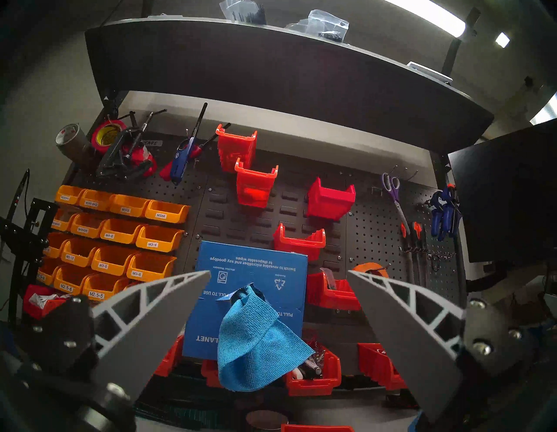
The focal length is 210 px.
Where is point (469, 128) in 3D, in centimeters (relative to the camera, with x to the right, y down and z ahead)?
(73.8, -34.0, 67.7)

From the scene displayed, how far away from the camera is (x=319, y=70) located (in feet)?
1.983

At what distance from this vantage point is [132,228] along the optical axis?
548mm

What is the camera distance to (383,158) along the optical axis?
95.6cm

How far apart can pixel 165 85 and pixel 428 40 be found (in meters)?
1.693

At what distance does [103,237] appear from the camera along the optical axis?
475 millimetres

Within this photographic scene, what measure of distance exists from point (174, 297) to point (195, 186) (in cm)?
61.9

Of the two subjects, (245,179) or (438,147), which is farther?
(438,147)

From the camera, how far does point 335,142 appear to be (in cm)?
94.0

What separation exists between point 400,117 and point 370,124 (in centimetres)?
11.2

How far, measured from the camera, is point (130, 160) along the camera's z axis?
499mm

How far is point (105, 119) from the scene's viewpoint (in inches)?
27.03

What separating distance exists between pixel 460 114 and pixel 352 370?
35.64 inches

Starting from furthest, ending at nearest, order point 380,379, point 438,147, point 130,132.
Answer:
point 438,147, point 130,132, point 380,379

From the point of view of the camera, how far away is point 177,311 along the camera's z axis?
81 mm

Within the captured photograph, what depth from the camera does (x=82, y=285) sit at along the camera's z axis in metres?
0.428

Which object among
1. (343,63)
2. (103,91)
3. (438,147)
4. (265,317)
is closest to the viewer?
(265,317)

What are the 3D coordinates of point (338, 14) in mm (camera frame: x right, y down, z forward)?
(406, -1347, 1165)

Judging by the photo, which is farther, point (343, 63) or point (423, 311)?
point (343, 63)

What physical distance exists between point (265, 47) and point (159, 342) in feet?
2.369

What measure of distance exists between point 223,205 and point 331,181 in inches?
14.64

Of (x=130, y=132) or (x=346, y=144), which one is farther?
(x=346, y=144)

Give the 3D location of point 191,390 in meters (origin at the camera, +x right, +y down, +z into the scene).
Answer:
(-0.189, 0.380, 0.401)
